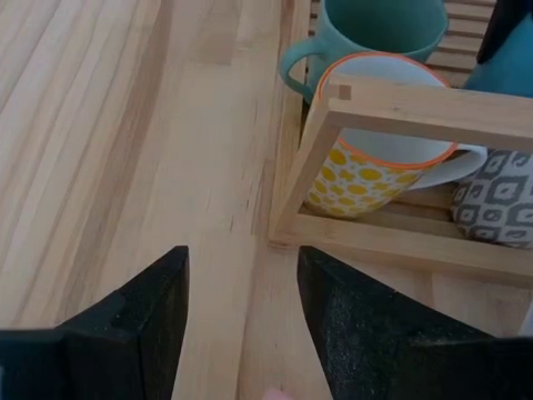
Q1. Determine if the handle @ (462, 166) is positioned left of the end effector.
A1. No

Q2. Distance and direction, both horizontal and vertical, from the gripper's aim to the yellow-dotted mug? In inches, please. Reply in plain English.
A2. Shift it 3.1 inches to the right and 0.3 inches up.

Q3. Advance the TCP 3 inches along its approach direction: would it remain short of the handle @ (462, 166)?
A3. Yes

Q4. At what distance from the camera does the yellow-dotted mug appear? In inches, please. Reply in plain English.
A4. The depth is 7.6 inches.

